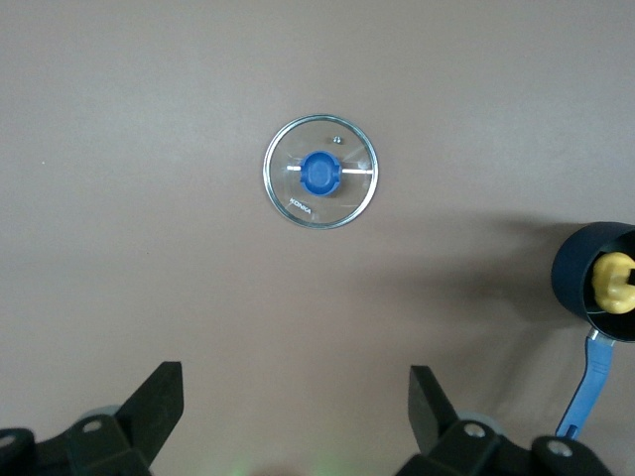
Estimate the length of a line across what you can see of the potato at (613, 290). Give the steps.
True span: about 8.6 cm
Endpoints: (613, 253), (613, 313)
Apparent span = 313 - 253 = 60 px
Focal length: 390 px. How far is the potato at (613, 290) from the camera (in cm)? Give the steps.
Distance from the camera = focal length * true span / apparent span = 390 * 8.6 / 60 = 55.9 cm
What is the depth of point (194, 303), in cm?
62.6
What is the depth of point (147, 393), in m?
0.124
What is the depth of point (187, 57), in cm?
55.7
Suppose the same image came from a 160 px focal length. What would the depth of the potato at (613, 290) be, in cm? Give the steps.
Distance from the camera = focal length * true span / apparent span = 160 * 8.6 / 60 = 22.9 cm
